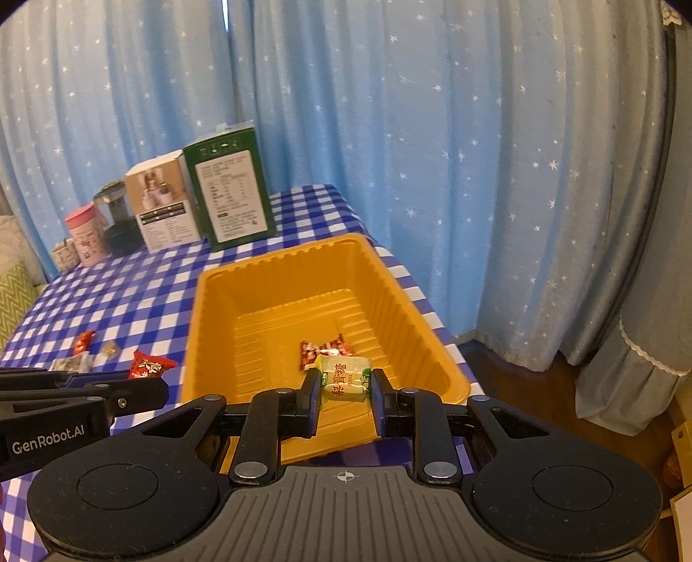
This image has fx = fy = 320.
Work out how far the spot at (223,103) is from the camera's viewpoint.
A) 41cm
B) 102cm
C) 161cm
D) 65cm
D

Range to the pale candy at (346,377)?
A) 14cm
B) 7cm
A

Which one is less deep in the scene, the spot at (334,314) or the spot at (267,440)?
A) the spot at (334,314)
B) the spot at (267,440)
B

